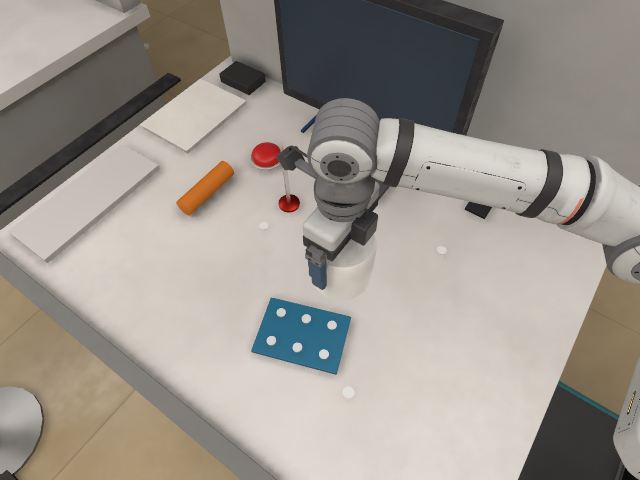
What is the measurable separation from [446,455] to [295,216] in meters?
0.680

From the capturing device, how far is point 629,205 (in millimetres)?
463

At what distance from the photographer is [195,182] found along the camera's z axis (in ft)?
4.337

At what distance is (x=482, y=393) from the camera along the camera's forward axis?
971mm

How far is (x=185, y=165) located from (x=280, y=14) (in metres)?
0.520

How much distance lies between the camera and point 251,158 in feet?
4.449

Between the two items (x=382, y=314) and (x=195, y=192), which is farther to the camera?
(x=195, y=192)

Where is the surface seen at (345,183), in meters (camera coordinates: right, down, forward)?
(0.027, -0.061, 0.488)

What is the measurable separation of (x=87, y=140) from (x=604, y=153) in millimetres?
1431

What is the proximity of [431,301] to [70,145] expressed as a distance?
3.823ft

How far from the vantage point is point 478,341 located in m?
1.036

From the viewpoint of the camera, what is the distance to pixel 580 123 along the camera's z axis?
104.0 centimetres

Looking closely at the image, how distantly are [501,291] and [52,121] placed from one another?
177.3 cm

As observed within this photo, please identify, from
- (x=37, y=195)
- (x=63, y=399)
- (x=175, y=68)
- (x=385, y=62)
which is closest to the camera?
(x=385, y=62)

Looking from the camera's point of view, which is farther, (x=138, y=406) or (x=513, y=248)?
(x=138, y=406)

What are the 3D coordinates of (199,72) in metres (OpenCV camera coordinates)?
(-0.759, -1.055, 2.856)

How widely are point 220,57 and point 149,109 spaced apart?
0.947 m

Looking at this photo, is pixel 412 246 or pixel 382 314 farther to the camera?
pixel 412 246

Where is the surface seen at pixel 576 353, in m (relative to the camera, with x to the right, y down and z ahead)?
(1.018, 0.451, 1.801)

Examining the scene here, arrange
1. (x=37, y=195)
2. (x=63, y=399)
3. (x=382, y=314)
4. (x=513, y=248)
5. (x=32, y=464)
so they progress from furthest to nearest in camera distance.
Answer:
(x=37, y=195)
(x=63, y=399)
(x=32, y=464)
(x=513, y=248)
(x=382, y=314)

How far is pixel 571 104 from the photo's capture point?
1021 mm

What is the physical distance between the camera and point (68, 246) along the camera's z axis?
120.5 centimetres

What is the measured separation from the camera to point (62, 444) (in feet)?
5.417
